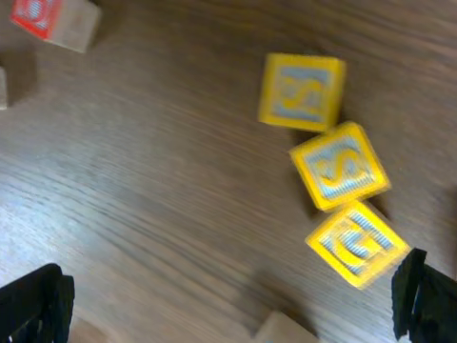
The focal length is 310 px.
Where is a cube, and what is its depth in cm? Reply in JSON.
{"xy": [303, 82], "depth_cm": 13.3}
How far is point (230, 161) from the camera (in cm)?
18.0
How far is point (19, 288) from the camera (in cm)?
7.4
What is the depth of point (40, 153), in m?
0.225
